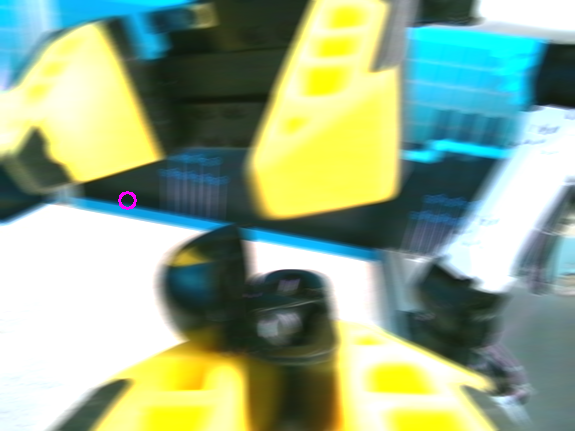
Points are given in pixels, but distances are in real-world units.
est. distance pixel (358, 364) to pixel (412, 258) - 70.1 cm.
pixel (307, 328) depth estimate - 7.3 cm.
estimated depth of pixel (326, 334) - 6.6 cm.
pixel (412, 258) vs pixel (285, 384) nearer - Pixel (285, 384).
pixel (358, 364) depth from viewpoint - 6.6 cm.
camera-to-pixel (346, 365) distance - 6.6 cm.
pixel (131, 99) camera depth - 14.3 cm.
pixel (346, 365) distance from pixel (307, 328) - 1.1 cm.
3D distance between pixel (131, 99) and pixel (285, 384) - 13.0 cm.
